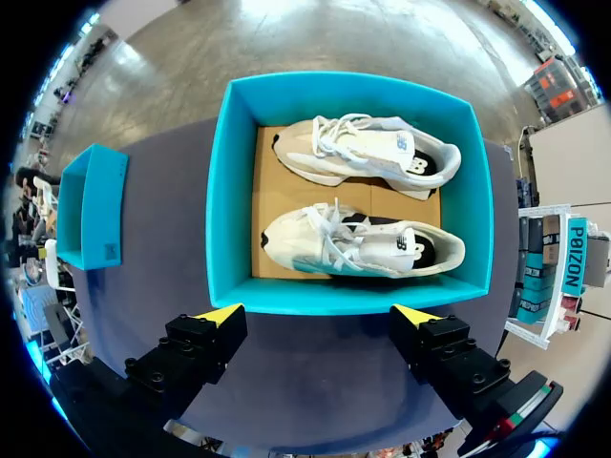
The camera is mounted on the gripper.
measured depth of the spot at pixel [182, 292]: 34.1 centimetres
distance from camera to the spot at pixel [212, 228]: 20.3 centimetres
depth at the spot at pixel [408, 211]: 33.8 centimetres
